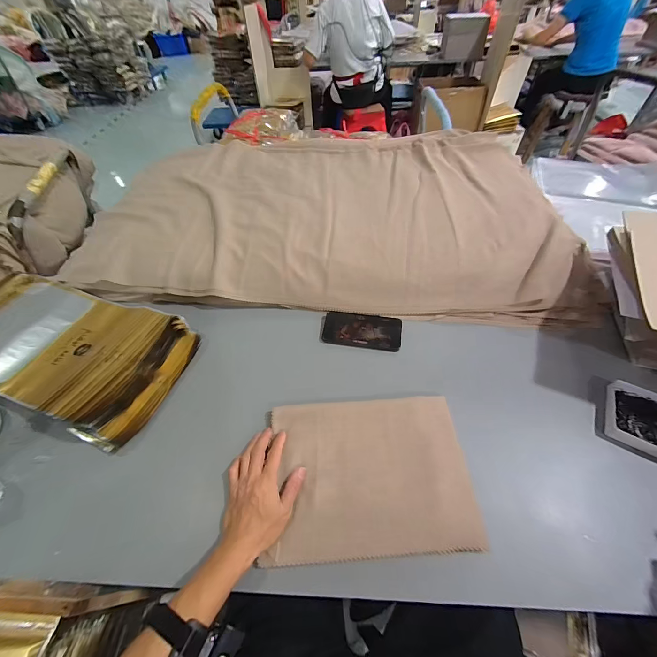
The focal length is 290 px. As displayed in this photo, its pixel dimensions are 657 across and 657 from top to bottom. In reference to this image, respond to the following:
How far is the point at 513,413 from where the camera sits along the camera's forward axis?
544 mm

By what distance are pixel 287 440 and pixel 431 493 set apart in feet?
0.77

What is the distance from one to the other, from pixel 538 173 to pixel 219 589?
54.61 inches

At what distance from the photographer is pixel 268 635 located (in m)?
0.42

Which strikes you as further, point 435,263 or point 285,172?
point 285,172

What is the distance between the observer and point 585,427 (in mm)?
494

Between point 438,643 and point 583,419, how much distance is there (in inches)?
16.10

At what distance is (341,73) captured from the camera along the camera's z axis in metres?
1.99

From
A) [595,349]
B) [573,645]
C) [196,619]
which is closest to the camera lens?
[196,619]

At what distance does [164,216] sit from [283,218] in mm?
317

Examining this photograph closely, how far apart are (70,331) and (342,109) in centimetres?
229.6

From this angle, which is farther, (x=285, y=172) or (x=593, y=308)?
(x=285, y=172)

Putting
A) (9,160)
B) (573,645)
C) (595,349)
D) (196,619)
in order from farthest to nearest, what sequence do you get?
1. (9,160)
2. (573,645)
3. (595,349)
4. (196,619)

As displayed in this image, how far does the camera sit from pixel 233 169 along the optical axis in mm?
916

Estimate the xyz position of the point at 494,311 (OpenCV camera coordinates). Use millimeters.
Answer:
(361, -37, 631)

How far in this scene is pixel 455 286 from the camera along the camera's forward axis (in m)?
0.64

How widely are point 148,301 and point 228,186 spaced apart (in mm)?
403

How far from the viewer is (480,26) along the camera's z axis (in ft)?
6.20

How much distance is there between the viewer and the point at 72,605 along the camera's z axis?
0.38m

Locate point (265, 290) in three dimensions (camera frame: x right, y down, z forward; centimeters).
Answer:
(-14.3, -8.6, 66.2)

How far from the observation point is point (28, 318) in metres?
0.61

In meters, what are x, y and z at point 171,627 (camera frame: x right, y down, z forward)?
(-0.170, 0.323, 0.314)

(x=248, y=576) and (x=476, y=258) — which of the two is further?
(x=476, y=258)
